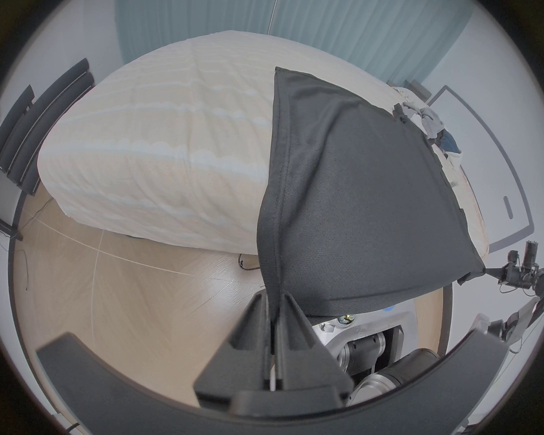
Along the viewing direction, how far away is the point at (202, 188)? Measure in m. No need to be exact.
0.14 m
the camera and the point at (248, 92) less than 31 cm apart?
yep
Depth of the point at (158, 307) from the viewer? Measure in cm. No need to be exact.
37 cm
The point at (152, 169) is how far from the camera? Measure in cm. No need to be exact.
12 cm
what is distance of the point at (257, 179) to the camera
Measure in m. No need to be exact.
0.14 m
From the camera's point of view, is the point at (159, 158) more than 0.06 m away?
yep
